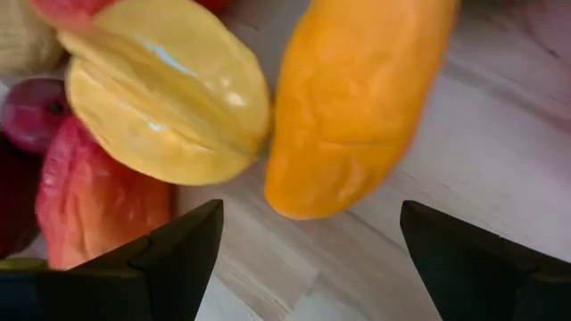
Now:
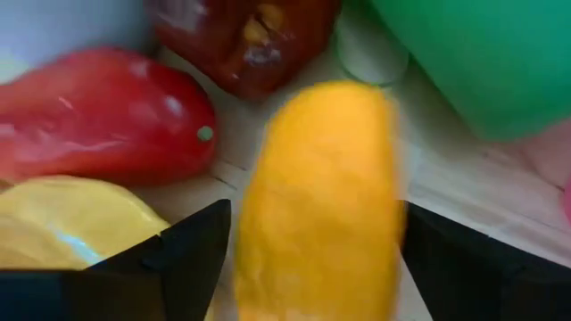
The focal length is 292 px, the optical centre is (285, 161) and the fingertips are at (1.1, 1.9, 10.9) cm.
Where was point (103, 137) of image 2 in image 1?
out of view
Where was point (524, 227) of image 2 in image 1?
[506, 89]
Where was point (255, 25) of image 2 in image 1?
out of view
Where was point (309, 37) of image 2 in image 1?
out of view
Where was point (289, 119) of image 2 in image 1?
out of view
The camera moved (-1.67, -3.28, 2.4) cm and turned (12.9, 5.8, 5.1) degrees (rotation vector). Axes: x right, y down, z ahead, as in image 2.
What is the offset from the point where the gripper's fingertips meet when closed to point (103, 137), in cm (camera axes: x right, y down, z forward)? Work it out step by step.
Same point in image 1: out of view, so can't triangulate
Depth ≈ 11.0 cm
Right of the camera = (x - centre x) * depth / focal length = (103 - 285) * 11.0 / 292 = -6.9 cm
Down from the camera = (y - centre y) * depth / focal length = (137 - 161) * 11.0 / 292 = -0.9 cm
Offset = (right, down, depth) - fingertips = (-6.9, -0.9, 11.0) - (1.1, 1.9, 10.9) = (-8.0, -2.8, 0.1) cm
Between the fingers? no
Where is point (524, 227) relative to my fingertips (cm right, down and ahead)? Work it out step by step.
Same point in image 1: (506, 89)
Lens distortion: small
With the camera's turn undone = (506, 89) rotated by (-12.9, -5.8, -5.1) degrees = (453, 142)
Parallax in y = 142 - 227 = -85 px
Pixels from centre = 142 - 161 = -19 px
Depth = (focal length * move down - pixels from centre * move ahead) / parallax = (292 * (-3.28) - (-19) * 2.4) / (-85) = (-957.76 - (-45.6)) / (-85) = -912.16 / (-85) = 10.7 cm
Right of the camera = (x - centre x) * depth / focal length = (524 - 285) * 10.7 / 292 = 8.8 cm
Down from the camera = (y - centre y) * depth / focal length = (227 - 161) * 10.7 / 292 = 2.4 cm
Offset = (right, down, depth) - fingertips = (8.8, 2.4, 10.7) - (1.1, 1.9, 10.9) = (7.7, 0.5, -0.2) cm
Between the fingers? no
